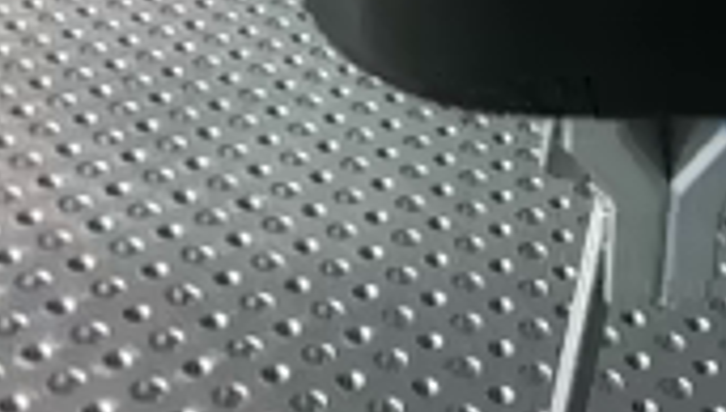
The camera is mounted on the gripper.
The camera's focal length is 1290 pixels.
[request] Give the depth of the surface at <239, 299> relative to the camera.
[reply] It's 14.7 inches away.
[request] Looking at this photo, is the upright post @ <575, 375> or the surface at <312, 392> farther from where the picture was taken?
[reply] The farther one is the surface at <312, 392>.
[request] What distance is the surface at <477, 316> from the camera at?
[reply] Roughly 14.7 inches.
[request] What's the depth of the surface at <503, 125> in this frame?
[reply] Looks like 18.5 inches.
[request] quick q: the surface at <481, 184> under 28 inches from the cam? Return a boolean.
[reply] true
[request] From this vantage point, how far off is the surface at <40, 112>?
[reply] Estimated at 17.8 inches.
